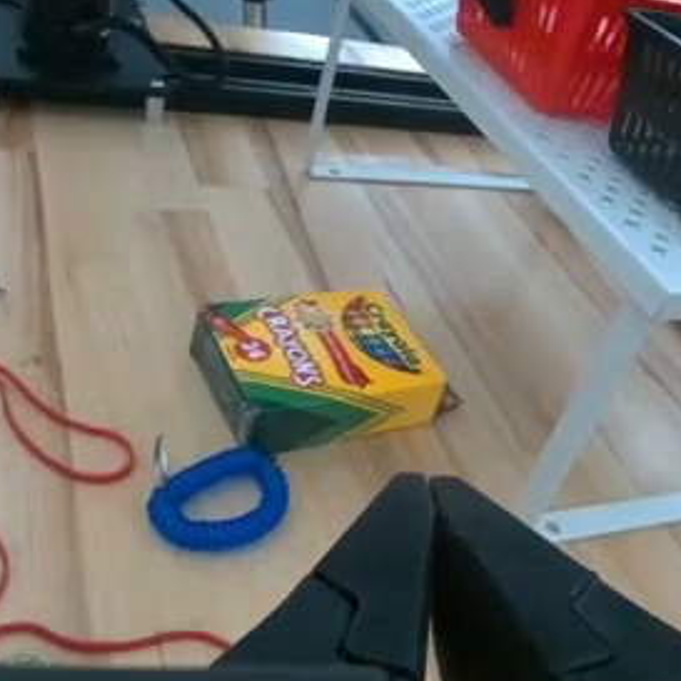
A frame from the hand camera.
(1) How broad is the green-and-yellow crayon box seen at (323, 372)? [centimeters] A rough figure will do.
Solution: 10 cm wide.
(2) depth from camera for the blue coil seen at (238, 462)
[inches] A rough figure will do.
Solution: Close to 13 in.
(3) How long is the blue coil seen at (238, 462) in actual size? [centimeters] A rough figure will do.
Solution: My estimate is 5 cm.
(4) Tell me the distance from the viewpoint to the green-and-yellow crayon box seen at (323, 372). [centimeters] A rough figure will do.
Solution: 35 cm, roughly.
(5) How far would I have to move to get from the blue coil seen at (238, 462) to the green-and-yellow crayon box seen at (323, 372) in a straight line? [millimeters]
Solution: approx 55 mm
